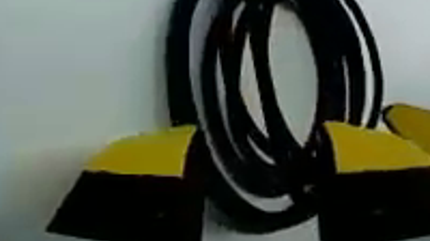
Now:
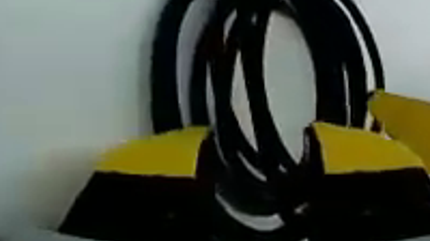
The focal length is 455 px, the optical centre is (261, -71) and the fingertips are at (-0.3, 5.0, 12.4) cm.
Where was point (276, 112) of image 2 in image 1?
[282, 101]
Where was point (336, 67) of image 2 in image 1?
[336, 61]
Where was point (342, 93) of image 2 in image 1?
[343, 86]
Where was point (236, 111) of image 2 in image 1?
[245, 98]
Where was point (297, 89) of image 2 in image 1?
[300, 77]
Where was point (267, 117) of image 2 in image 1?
[274, 105]
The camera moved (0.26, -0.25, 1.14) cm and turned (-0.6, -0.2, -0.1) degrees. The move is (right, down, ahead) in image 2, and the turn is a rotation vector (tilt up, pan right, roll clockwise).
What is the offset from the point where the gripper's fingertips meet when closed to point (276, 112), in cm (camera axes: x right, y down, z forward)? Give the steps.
In image 1: (282, 101)
Lens distortion: too large to triangulate
Depth by eye ~ 16.3 cm
Right of the camera ~ 0.6 cm
Down from the camera ~ 7.0 cm
Offset = (right, down, depth) - fingertips = (0.6, 7.0, 16.3) - (-0.3, 5.0, 12.4) = (0.9, 2.0, 3.9) cm
Between the fingers? no
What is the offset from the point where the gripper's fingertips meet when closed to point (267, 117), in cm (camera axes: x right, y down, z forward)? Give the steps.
In image 1: (274, 105)
Lens distortion: too large to triangulate
Depth by eye ~ 13.7 cm
Right of the camera ~ 0.2 cm
Down from the camera ~ 6.0 cm
Offset = (right, down, depth) - fingertips = (0.2, 6.0, 13.7) - (-0.3, 5.0, 12.4) = (0.5, 1.0, 1.3) cm
Between the fingers? maybe
